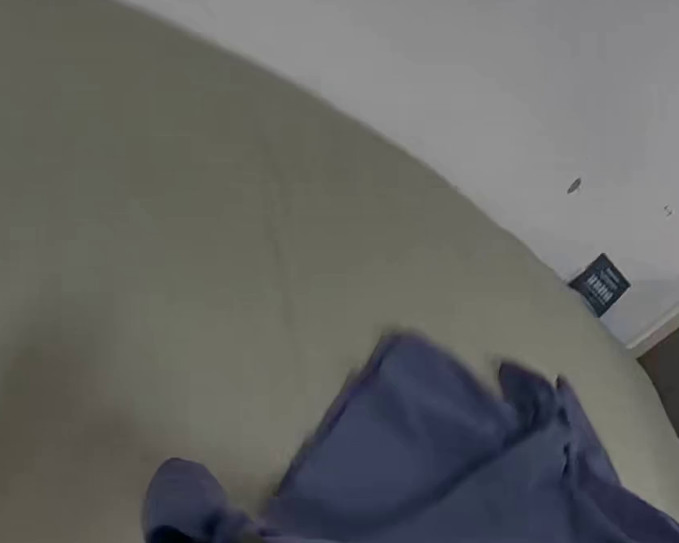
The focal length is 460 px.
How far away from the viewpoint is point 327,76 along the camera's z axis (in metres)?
0.865

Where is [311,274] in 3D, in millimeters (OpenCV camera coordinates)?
(-23, 2, 387)

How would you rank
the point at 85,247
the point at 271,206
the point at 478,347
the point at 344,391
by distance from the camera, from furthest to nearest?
1. the point at 478,347
2. the point at 271,206
3. the point at 344,391
4. the point at 85,247

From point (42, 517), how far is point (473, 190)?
3.345 feet

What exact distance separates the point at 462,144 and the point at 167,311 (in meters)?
0.841

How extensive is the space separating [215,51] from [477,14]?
492 mm

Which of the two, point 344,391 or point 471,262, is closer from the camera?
point 344,391

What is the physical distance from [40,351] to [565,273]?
1.235 metres

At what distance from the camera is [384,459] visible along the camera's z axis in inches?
11.34

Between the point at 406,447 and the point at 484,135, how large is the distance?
2.639 feet

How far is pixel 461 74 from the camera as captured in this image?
2.849 feet

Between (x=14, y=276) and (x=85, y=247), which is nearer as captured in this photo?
(x=14, y=276)

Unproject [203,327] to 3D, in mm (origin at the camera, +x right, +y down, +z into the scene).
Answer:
(-83, 34, 272)

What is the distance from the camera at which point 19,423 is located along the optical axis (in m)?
0.161

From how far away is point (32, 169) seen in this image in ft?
0.885

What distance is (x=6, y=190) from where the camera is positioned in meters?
0.243

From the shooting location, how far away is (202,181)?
1.258 ft

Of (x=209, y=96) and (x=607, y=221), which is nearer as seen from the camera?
(x=209, y=96)

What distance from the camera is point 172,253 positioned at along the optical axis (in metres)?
0.300

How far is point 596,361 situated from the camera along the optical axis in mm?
847

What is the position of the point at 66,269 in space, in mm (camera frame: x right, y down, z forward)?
(-156, -5, 234)

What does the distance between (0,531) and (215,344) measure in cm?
16.4

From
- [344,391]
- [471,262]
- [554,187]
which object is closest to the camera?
[344,391]
